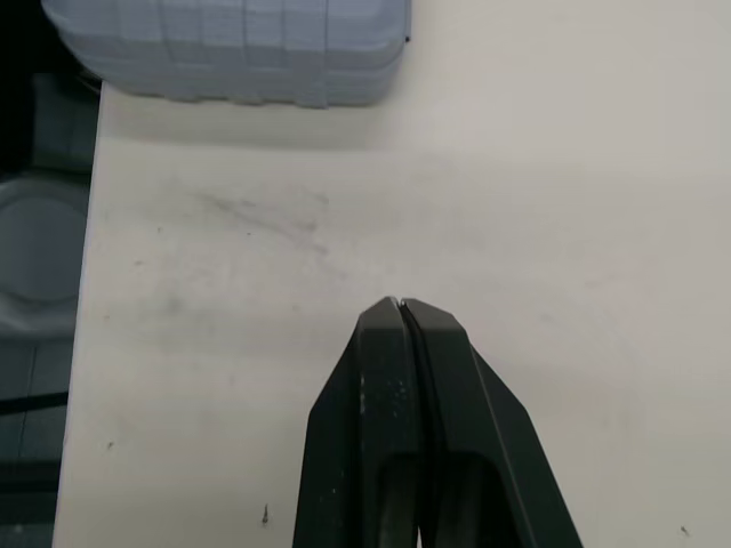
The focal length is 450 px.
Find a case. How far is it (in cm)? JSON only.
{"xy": [227, 45], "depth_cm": 14.4}
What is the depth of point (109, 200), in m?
0.172
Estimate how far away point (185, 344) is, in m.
0.166
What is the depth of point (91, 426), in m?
0.161
